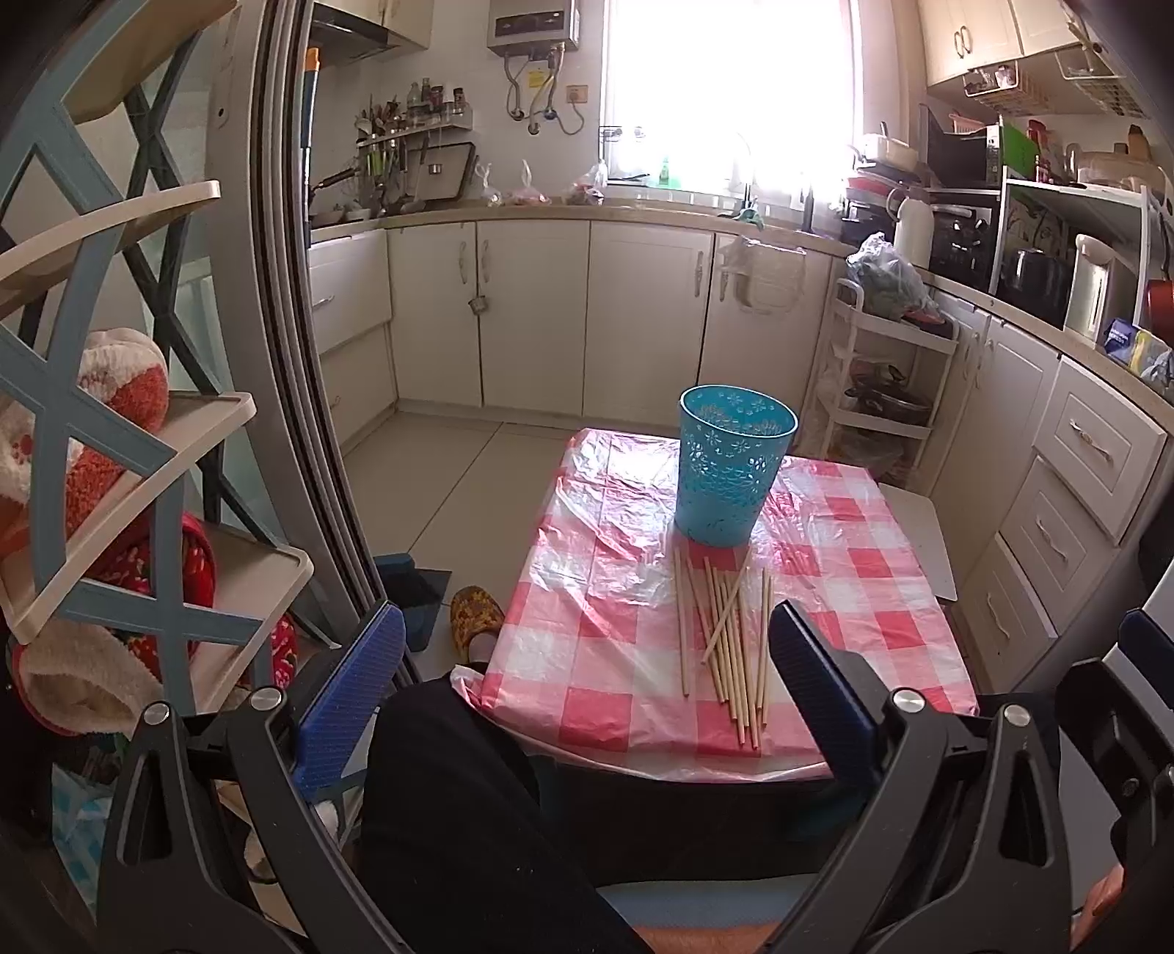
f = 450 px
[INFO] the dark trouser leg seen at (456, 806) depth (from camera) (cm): 24.0
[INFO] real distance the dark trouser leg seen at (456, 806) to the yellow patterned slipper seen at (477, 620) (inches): 23.2
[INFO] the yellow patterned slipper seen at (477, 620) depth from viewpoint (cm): 81.5
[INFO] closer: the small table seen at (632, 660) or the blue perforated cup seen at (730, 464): small table
